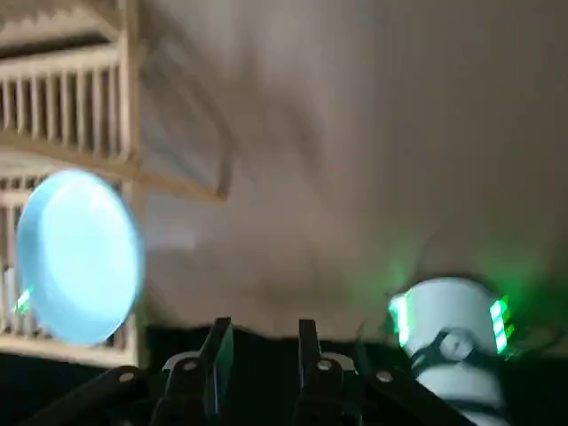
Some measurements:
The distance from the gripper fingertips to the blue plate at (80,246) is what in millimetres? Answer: I estimate 321 millimeters.
